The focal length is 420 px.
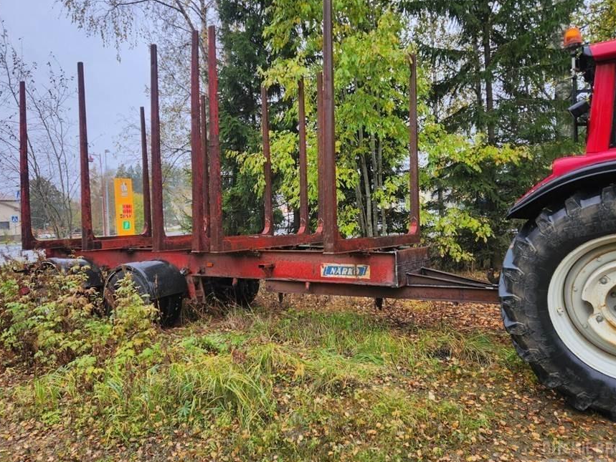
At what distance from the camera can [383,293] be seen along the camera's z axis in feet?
11.9

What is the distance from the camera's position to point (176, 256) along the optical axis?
452 cm

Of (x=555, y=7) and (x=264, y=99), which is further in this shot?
(x=555, y=7)

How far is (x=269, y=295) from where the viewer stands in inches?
239

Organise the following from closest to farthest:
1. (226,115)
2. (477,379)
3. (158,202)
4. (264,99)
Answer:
(477,379), (158,202), (264,99), (226,115)

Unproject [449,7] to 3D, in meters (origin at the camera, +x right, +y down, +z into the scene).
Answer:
(2.57, -4.05, 7.46)

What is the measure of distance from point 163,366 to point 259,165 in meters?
3.92

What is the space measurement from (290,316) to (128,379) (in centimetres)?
200

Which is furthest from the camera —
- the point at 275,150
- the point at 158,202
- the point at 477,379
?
the point at 275,150

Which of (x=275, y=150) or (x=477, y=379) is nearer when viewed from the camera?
(x=477, y=379)

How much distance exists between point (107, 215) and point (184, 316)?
67.0ft

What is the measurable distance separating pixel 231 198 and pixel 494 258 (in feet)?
19.1

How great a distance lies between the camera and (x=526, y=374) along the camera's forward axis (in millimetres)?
3052

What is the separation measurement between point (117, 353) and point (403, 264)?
2.35 metres

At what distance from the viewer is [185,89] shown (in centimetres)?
1353

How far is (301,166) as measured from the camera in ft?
16.1

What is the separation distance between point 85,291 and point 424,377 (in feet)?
9.91

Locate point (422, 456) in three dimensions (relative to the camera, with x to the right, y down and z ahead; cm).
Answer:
(58, 113, 216)

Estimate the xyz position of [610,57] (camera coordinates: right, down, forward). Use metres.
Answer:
(1.89, -1.09, 2.58)

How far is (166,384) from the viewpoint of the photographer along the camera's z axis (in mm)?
2842

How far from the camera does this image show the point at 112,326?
3.76 metres

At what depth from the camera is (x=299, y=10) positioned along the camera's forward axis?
20.4ft

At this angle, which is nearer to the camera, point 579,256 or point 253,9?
point 579,256
